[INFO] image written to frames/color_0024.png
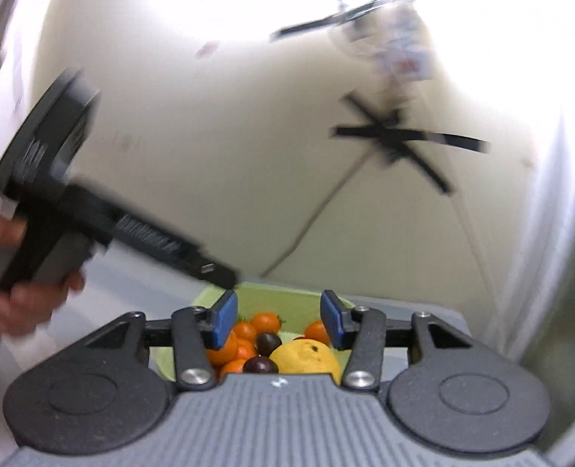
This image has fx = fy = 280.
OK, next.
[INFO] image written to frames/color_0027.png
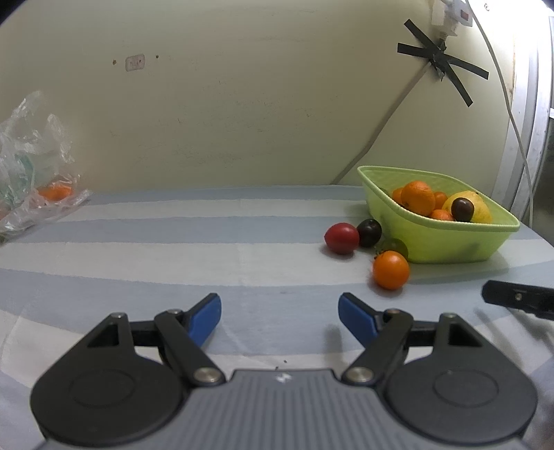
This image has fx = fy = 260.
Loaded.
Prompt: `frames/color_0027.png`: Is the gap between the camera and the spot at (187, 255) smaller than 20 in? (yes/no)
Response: Yes

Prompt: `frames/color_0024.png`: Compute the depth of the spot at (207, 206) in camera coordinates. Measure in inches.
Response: 17.0 in

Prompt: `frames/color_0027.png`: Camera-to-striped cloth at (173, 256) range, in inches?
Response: 9.2 in

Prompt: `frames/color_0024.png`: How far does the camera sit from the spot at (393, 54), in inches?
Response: 8.9 in

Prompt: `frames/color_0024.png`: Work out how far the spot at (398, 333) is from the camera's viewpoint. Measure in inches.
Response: 3.3 in

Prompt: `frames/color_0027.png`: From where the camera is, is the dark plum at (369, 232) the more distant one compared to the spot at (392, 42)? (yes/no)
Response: No

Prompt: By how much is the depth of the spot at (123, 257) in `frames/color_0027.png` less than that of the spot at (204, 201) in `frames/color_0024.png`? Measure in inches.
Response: 8.0 in

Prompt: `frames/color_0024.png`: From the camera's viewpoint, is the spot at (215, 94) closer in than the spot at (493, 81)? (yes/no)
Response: No

